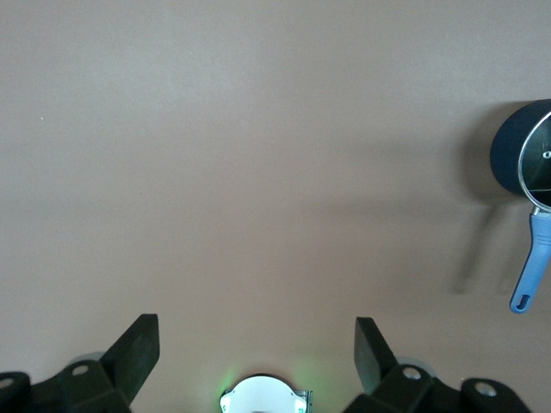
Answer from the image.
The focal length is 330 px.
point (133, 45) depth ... 533 mm
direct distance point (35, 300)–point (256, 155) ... 554 mm
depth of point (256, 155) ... 577 mm
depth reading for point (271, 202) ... 601 mm
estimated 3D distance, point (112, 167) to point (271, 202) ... 292 mm
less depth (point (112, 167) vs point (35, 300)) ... Point (112, 167)
